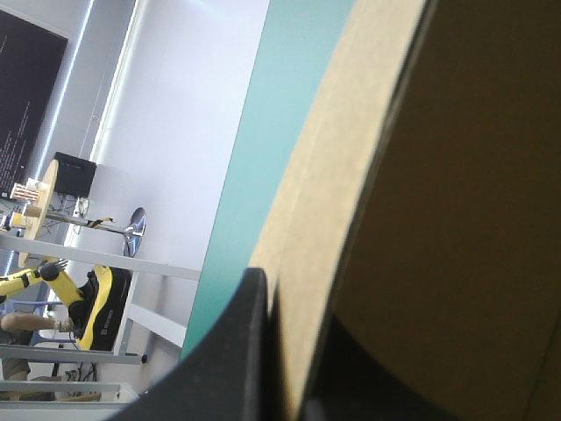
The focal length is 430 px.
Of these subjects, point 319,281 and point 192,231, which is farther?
point 192,231

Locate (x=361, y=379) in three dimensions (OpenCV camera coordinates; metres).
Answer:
(0.013, 0.030, 0.069)

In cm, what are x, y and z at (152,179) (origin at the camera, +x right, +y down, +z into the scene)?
(-77.1, -5.8, 268.7)

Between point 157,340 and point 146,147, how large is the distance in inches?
55.05

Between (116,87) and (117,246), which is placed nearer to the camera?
(117,246)

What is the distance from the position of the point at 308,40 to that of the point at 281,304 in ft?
1.576

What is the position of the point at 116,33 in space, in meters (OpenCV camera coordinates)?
(-1.446, -1.397, 3.939)

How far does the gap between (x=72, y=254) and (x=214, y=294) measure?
1054mm

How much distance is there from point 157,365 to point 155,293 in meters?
0.325

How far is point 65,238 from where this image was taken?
3496 mm

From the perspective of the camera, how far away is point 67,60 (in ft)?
12.355

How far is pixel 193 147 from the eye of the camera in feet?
7.553

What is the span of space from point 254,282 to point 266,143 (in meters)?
0.438

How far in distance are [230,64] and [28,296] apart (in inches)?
83.57

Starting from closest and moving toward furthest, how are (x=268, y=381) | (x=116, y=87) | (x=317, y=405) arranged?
1. (x=317, y=405)
2. (x=268, y=381)
3. (x=116, y=87)

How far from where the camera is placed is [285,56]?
56.1 centimetres

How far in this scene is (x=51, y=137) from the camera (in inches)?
143.65

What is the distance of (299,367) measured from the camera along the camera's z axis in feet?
0.235

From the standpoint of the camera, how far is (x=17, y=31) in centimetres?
361.6

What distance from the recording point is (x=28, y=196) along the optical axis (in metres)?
2.638

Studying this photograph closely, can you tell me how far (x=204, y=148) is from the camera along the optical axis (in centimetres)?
217.7

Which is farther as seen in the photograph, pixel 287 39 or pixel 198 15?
pixel 198 15

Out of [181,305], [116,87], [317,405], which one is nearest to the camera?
[317,405]
